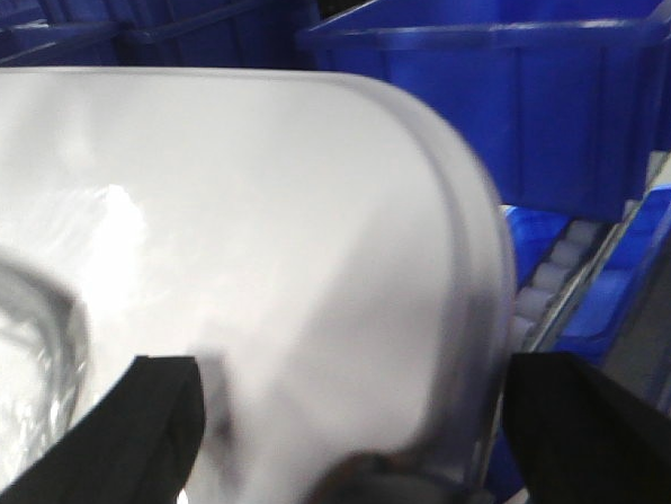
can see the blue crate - Yes
